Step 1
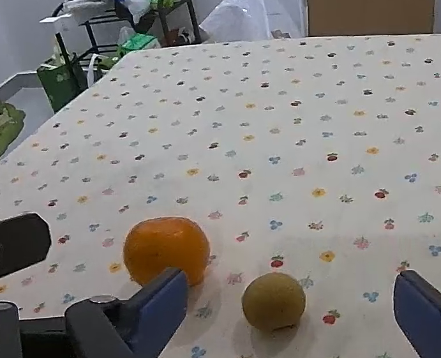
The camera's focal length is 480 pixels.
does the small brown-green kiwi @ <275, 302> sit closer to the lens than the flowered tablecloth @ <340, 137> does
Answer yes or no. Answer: yes
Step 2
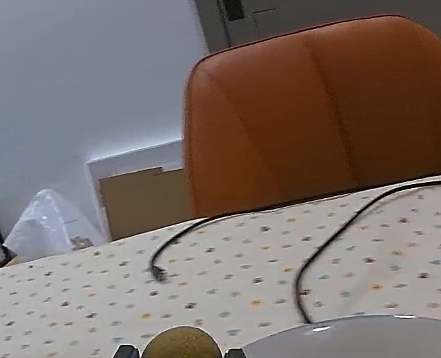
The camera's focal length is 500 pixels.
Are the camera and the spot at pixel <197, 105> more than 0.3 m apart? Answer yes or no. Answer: yes
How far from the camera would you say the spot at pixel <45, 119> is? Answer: 1.752 m
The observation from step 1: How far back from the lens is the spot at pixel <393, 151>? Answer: 0.287 m
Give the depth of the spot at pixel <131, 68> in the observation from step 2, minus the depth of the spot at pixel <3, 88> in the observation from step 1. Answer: -0.972 m
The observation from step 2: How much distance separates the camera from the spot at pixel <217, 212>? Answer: 0.552 m
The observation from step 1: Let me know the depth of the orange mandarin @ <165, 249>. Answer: 0.225 m
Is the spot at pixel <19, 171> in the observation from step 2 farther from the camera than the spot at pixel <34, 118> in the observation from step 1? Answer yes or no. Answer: no
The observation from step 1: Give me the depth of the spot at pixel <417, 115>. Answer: 0.311 m
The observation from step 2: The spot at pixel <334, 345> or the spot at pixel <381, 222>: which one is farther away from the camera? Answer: the spot at pixel <381, 222>
